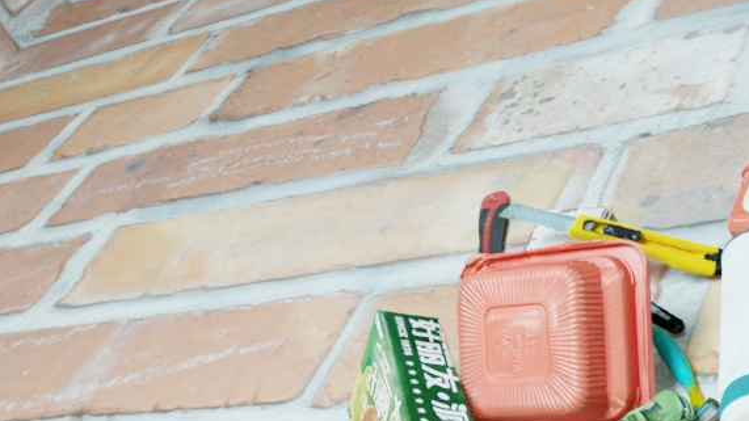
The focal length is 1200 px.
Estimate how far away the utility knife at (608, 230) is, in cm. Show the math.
Edge pixels: (500, 207), (719, 264)
Physical size parallel to the image plane ~ 20.4 cm
Size in the image = sqrt((719 - 500)**2 + (264 - 207)**2) = 226 px
Depth = focal length * physical size / size in the image = 1200 * 20.4 / 226 = 108.3 cm
